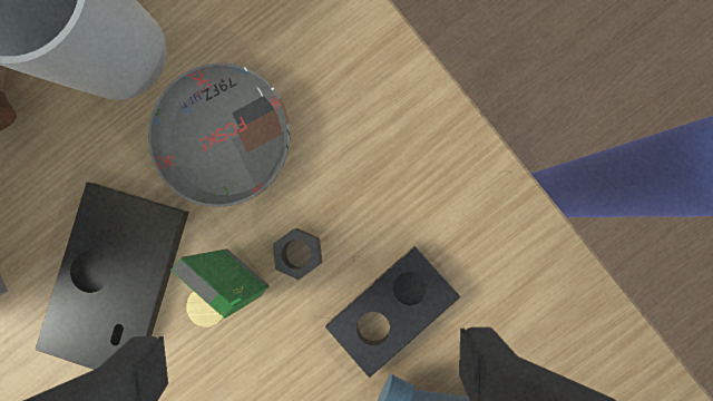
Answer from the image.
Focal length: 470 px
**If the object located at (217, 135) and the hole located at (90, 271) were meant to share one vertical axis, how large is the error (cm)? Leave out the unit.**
11.4

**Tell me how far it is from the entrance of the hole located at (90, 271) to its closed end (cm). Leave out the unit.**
0.7

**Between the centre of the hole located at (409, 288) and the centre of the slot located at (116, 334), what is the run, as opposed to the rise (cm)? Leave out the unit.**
17.6

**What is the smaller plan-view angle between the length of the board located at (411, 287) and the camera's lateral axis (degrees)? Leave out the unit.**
42

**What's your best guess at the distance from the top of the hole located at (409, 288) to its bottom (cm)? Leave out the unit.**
0.8

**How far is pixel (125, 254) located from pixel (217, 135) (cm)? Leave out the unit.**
9.0

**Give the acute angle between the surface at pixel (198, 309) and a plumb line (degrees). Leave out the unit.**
90

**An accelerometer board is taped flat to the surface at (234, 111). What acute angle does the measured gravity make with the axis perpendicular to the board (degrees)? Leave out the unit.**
0

